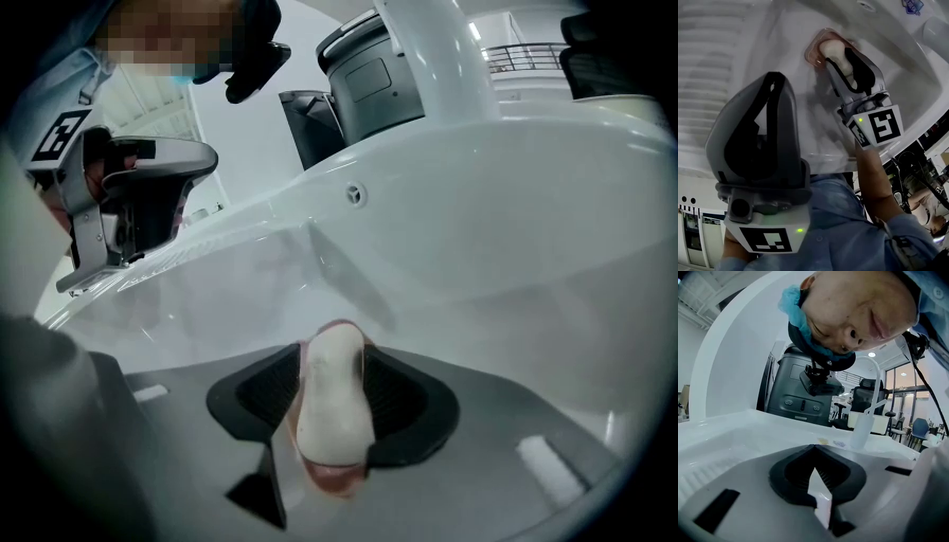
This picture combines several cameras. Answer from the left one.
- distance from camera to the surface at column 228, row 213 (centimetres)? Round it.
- Looks like 30 centimetres.
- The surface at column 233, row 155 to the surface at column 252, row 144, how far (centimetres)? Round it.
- Just about 6 centimetres.
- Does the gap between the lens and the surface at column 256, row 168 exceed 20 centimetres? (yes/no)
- Yes.
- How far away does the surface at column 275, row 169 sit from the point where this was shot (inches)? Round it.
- It's 15 inches away.
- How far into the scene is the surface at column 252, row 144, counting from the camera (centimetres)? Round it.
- That's 33 centimetres.
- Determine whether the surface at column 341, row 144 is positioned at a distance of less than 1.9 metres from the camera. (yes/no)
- Yes.
